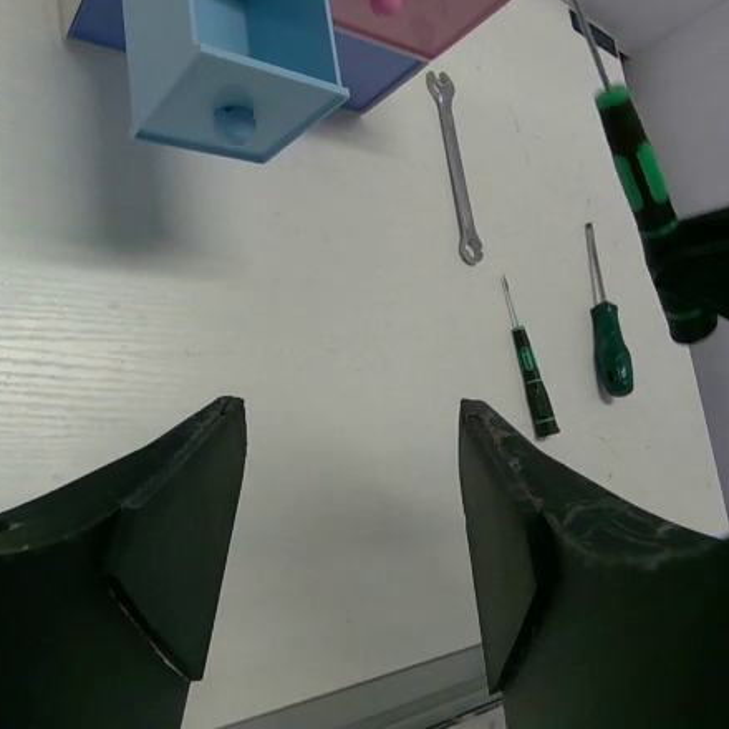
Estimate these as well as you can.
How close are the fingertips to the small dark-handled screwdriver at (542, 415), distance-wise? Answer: Looks like 44.1 centimetres.
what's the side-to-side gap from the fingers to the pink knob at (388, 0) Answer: About 1.2 centimetres to the right, I think.
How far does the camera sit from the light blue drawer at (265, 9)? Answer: Roughly 34.3 centimetres.
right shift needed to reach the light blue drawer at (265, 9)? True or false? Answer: False.
